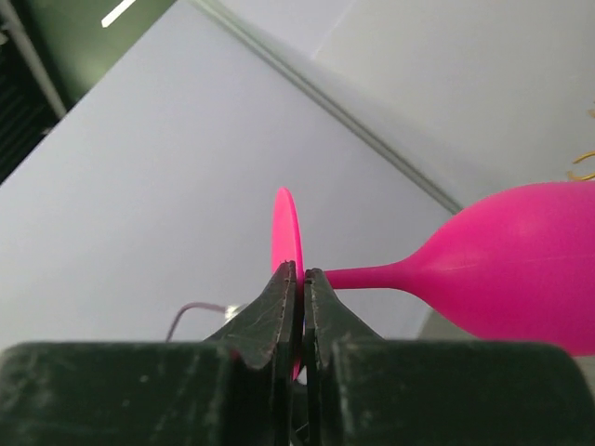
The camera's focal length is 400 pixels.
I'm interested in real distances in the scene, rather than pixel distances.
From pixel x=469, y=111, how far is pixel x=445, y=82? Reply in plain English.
Taking depth into account, pixel x=469, y=111 and pixel x=445, y=82 are 8.5 cm apart.
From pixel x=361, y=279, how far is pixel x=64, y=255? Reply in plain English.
Taking depth into account, pixel x=361, y=279 and pixel x=64, y=255 are 80.6 cm apart.
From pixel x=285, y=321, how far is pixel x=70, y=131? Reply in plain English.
Taking depth into account, pixel x=285, y=321 and pixel x=70, y=131 are 89.3 cm apart.
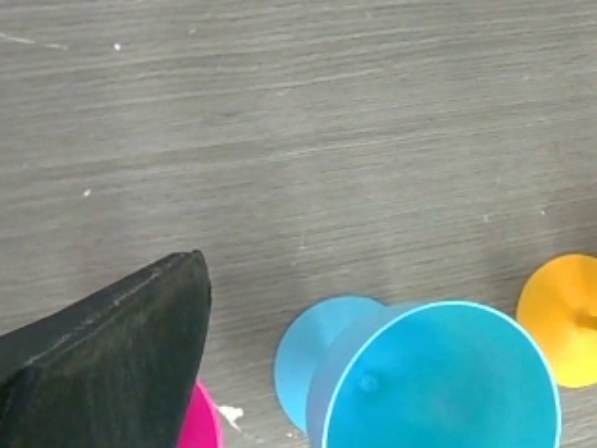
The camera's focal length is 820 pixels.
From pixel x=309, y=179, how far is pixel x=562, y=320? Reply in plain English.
Taking depth into account, pixel x=309, y=179 and pixel x=562, y=320 are 16.1 cm apart.
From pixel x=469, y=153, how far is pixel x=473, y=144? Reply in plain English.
Taking depth into account, pixel x=469, y=153 and pixel x=473, y=144 are 0.6 cm apart.
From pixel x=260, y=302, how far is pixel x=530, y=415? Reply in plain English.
Taking depth into account, pixel x=260, y=302 and pixel x=530, y=415 are 17.4 cm apart.
